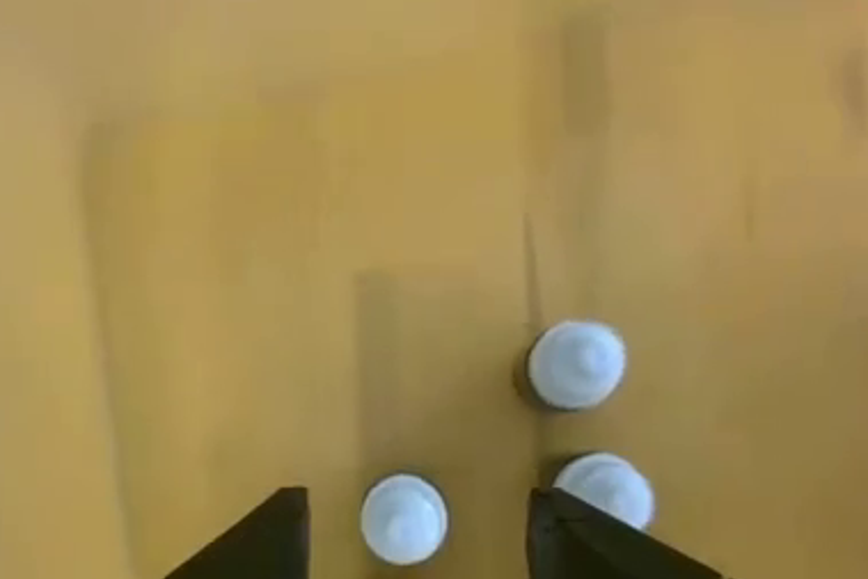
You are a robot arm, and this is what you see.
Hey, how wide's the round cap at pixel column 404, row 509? 1.7 centimeters
